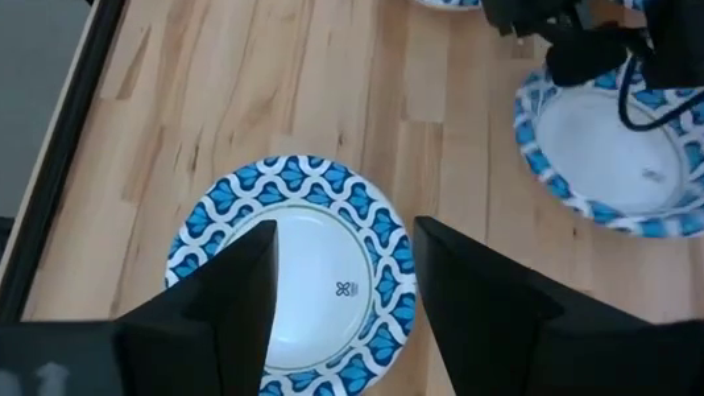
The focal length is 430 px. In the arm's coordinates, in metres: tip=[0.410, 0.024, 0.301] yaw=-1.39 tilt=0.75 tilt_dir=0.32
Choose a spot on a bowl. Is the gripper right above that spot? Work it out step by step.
Bowl: at (347, 281)
Going straight down, the gripper lands at: (359, 305)
Gap right in the picture ≈ -0.009 m
Gap up in the picture ≈ 0.019 m
Picture right, in the arm's axes = (cos(yaw), sin(yaw)) = (cos(-1.39), sin(-1.39)) = (0.180, -0.984)
Picture up, in the arm's axes = (-sin(yaw), cos(yaw)) = (0.984, 0.180)
Move = gap right * picture right + gap up * picture up = -0.009 * (0.180, -0.984) + 0.019 * (0.984, 0.180) = (0.017, 0.012) m
Target = tip + move = (0.410, 0.024) + (0.017, 0.012) = (0.427, 0.036) m
Length of the move = sqrt(0.017^2 + 0.012^2) = 0.021 m
Lined up (within 0.02 m)? 0.021 >= 0.02, so no
